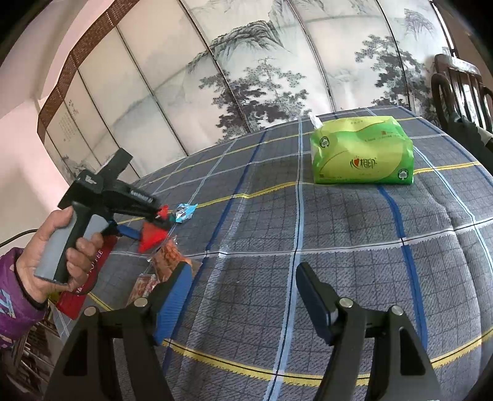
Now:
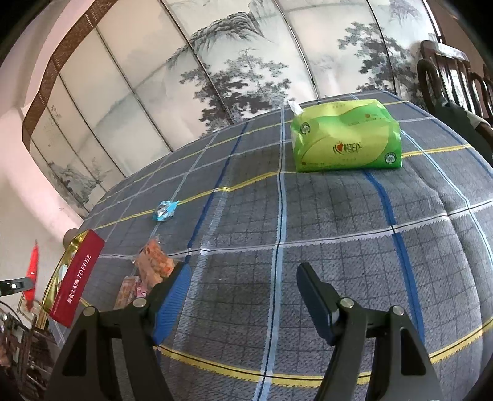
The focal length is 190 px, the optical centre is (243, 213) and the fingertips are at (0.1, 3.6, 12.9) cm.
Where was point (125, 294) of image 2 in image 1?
[139, 291]
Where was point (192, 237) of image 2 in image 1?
[211, 241]
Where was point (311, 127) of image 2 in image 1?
[330, 141]
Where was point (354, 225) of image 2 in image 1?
[367, 237]
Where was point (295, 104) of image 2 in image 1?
[314, 116]
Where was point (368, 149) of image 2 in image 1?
[383, 165]
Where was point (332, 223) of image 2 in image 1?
[347, 234]
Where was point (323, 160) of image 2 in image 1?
[340, 174]
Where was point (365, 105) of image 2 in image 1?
[381, 122]
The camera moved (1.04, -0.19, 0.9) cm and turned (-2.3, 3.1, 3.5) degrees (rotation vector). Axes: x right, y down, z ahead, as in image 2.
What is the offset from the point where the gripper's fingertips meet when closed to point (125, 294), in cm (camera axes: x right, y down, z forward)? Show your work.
Same point in image 1: (139, 291)
Lens distortion: too large to triangulate
Depth by eye ≈ 17.0 cm
Right of the camera ≈ -13.3 cm
Down from the camera ≈ 9.2 cm
Offset = (right, down, depth) - fingertips = (-13.3, 9.2, 17.0) - (0.1, 3.6, 12.9) = (-13.4, 5.6, 4.1) cm
If I closed now, would that point be between the fingertips? no
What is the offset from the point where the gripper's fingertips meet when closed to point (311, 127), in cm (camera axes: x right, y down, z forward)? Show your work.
Same point in image 1: (330, 141)
Lens distortion: too large to triangulate
Depth by eye ≈ 19.1 cm
Right of the camera ≈ 7.8 cm
Down from the camera ≈ -9.7 cm
Offset = (right, down, depth) - fingertips = (7.8, -9.7, 19.1) - (0.1, 3.6, 12.9) = (7.7, -13.3, 6.2) cm
If I closed now, would that point be between the fingertips? no
